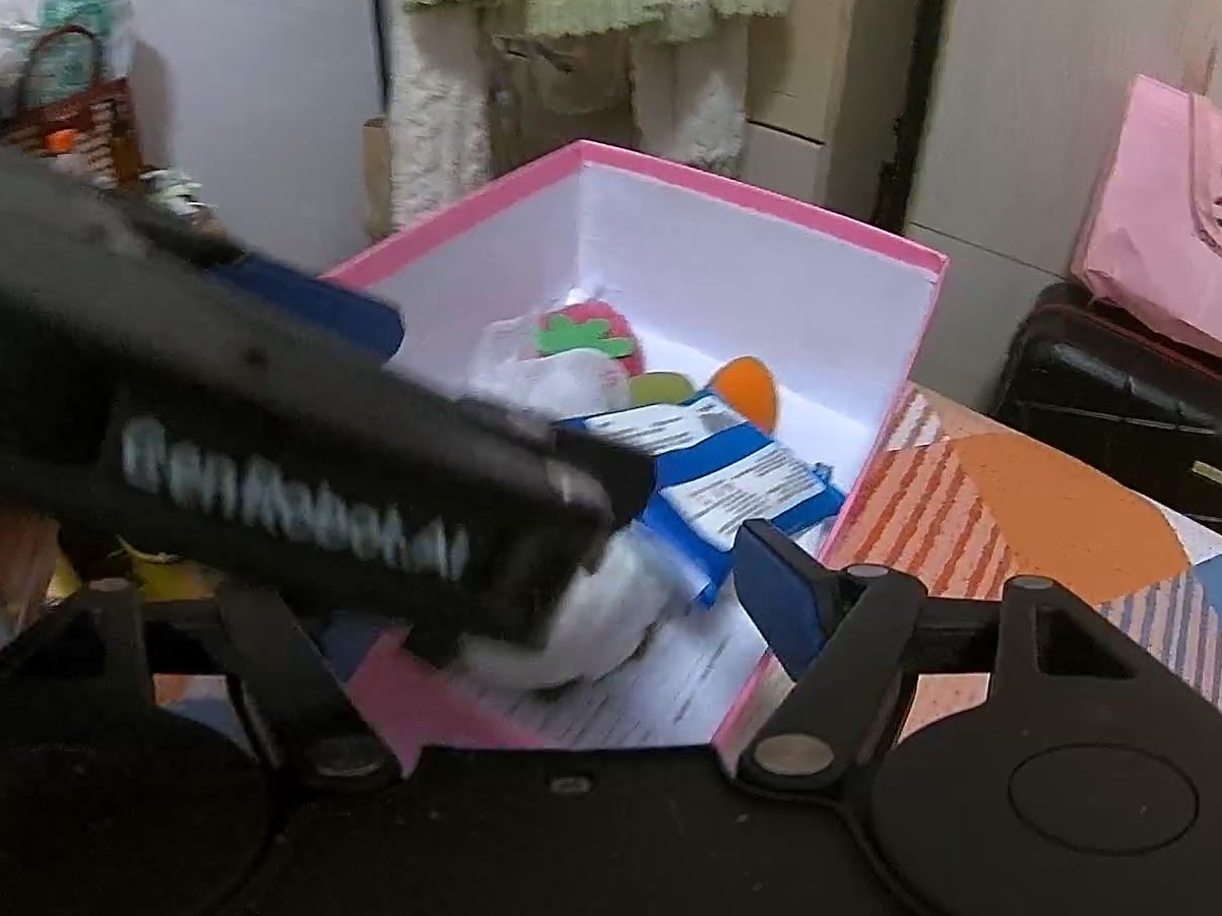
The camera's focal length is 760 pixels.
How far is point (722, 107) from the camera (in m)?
1.121
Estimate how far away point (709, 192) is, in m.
0.378
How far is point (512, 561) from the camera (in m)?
0.075
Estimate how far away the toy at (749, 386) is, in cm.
36.9
